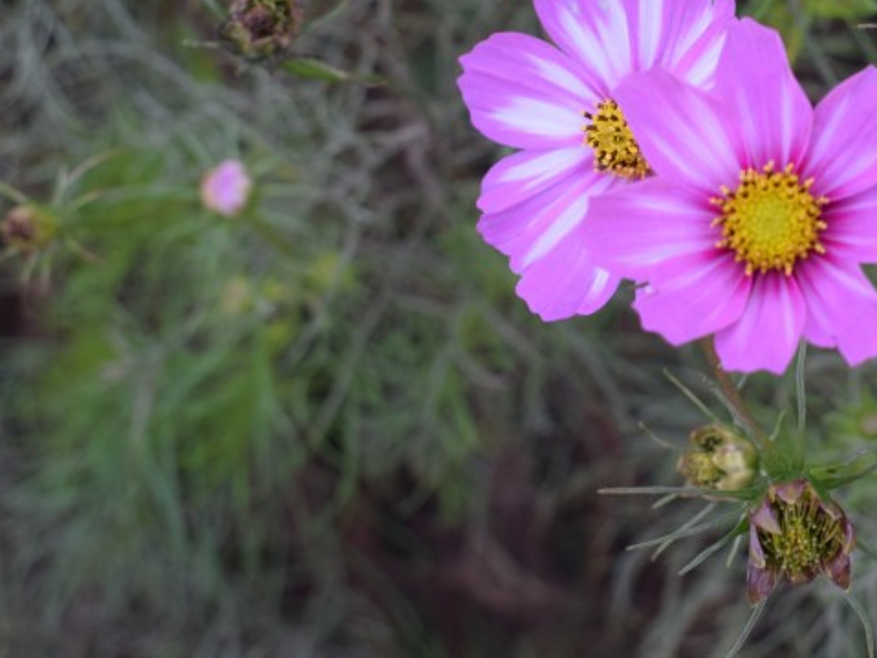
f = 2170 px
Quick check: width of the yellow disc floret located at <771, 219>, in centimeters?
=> 1.9 cm
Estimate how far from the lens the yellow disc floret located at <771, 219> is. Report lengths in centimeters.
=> 37.6 cm
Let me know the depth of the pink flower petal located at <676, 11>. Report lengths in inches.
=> 15.0 in
